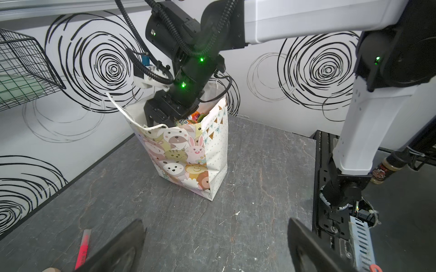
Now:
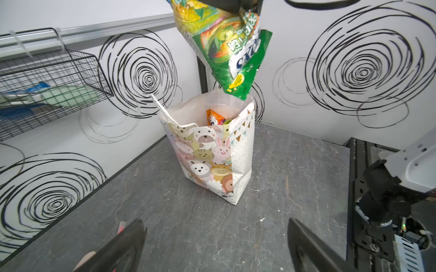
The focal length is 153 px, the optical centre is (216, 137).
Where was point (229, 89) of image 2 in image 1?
moved
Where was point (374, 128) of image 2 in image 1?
[336, 121]
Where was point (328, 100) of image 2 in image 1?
[297, 95]
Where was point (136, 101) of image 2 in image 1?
[99, 93]
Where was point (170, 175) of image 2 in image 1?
[142, 174]
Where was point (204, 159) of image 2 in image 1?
[177, 159]
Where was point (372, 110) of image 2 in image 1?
[334, 105]
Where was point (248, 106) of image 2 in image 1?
[219, 102]
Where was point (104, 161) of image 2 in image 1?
[62, 163]
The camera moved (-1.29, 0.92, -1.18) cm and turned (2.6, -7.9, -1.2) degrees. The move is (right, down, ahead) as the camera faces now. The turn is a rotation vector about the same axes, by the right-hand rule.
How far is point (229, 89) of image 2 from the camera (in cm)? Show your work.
Same point in image 1: it moved, so can't triangulate
Depth ~ 20.9 cm
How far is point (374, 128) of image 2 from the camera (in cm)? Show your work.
Same point in image 1: (336, 121)
Lens distortion: small
Corrected for the turn = (336, 121) rotated by (-2.6, 7.9, 1.2) degrees = (374, 129)
Disparity in y = 129 - 128 = 1 px, too small to triangulate
Depth ~ 55.4 cm
